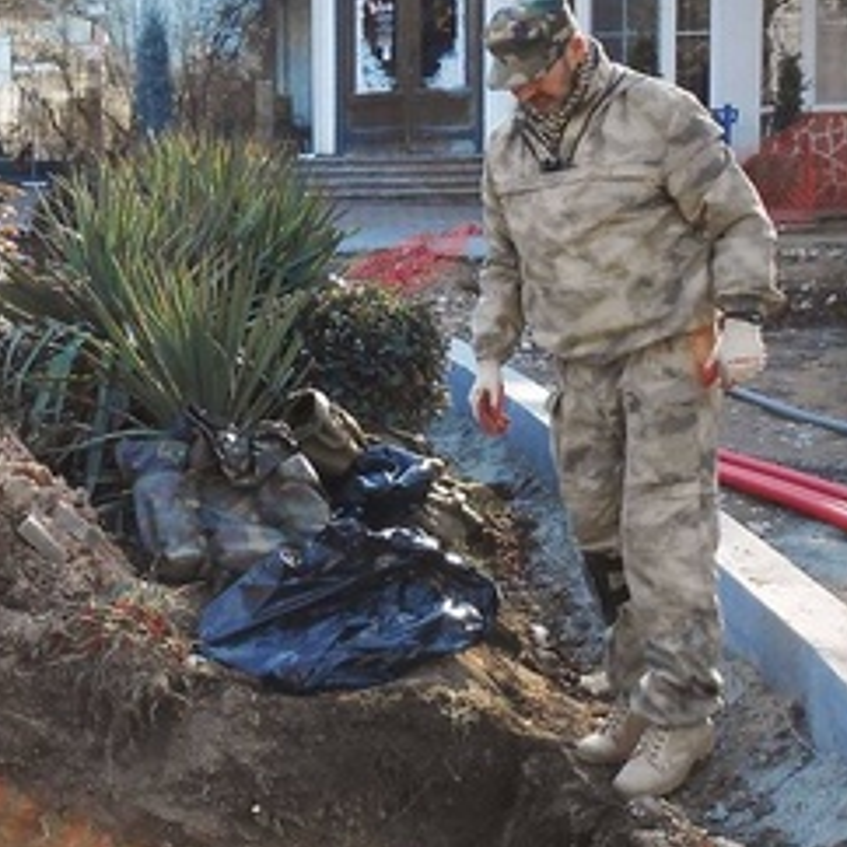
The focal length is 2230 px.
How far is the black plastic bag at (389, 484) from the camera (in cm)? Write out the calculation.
Opposite edges: (348, 472), (427, 500)
Actual span ≈ 26.5 cm
Apparent span = √((427 - 348)² + (500 - 472)²) = 84 px
Depth = focal length × actual span / apparent span = 2230 × 26.5 / 84 = 703.5 cm
